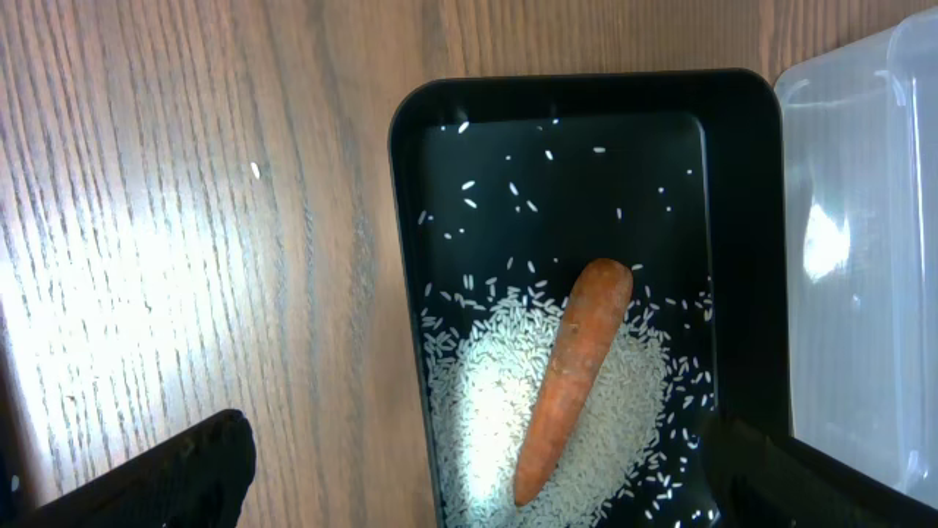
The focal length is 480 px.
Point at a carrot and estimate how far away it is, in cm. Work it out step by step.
Position in the image: (601, 294)
Endpoints: (544, 375), (589, 391)
Apparent size = √((589 - 544)² + (391 - 375)²) = 48 px
Real size ≈ 2.2 cm
Depth = focal length × real size / apparent size = 480 × 2.2 / 48 = 22.0 cm
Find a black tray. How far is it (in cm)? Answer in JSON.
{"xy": [685, 126], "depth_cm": 25.6}
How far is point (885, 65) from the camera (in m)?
0.215
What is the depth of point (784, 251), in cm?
23.2
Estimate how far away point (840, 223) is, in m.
0.247
